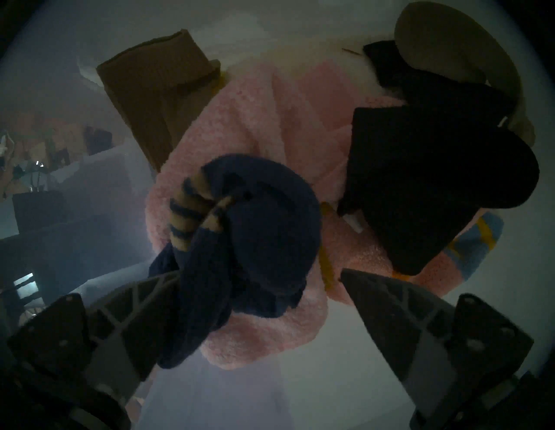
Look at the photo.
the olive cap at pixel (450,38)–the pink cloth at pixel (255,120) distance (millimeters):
184
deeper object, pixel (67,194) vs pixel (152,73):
pixel (67,194)
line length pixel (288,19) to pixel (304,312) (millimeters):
280
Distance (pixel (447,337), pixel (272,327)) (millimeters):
122
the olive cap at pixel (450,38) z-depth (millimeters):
128
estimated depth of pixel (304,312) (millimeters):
147
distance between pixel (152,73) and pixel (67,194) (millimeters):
173
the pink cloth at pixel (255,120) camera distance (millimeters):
117
